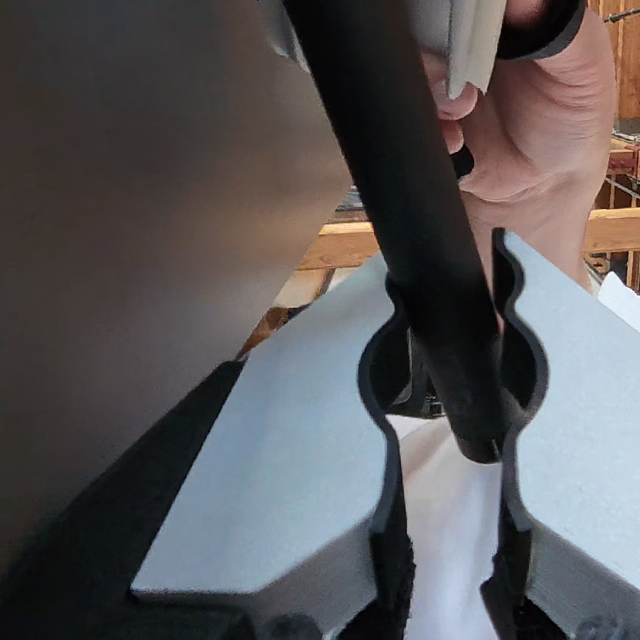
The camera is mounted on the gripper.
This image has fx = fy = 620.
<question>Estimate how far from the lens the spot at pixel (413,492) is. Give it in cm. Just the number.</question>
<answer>23.4</answer>
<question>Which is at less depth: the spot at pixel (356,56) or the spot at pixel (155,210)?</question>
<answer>spot at pixel (356,56)</answer>
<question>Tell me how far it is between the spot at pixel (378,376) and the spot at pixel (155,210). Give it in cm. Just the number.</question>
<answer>4.6</answer>
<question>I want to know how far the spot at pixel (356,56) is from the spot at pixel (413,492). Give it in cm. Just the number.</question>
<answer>18.2</answer>
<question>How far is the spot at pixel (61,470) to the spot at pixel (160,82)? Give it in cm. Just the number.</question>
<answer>6.8</answer>
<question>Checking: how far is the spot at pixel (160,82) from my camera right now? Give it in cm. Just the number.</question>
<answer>11.6</answer>
